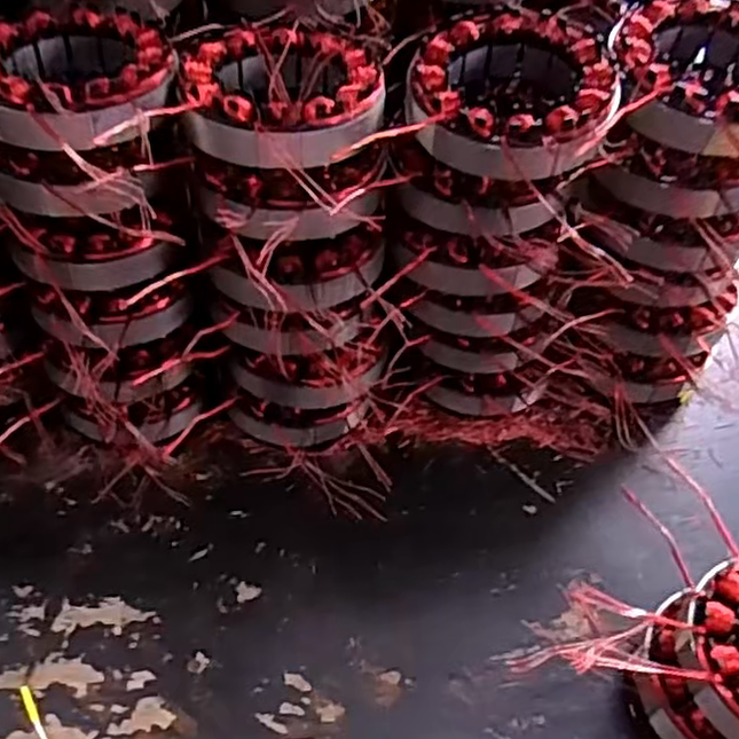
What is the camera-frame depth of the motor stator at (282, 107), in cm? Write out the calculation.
Edges: (181, 97), (385, 97)
Actual span parallel to the image plane: about 8.7 cm
Span in the image = 385 - 181 = 204 px
Focal length: about 780 px
Distance from the camera = focal length * actual span / span in the image = 780 * 8.7 / 204 = 33.3 cm
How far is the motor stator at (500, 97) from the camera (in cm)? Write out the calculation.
Edges: (405, 96), (621, 96)
Actual span parallel to the image plane: about 9.4 cm
Span in the image = 621 - 405 = 216 px
Distance from the camera = focal length * actual span / span in the image = 780 * 9.4 / 216 = 33.9 cm
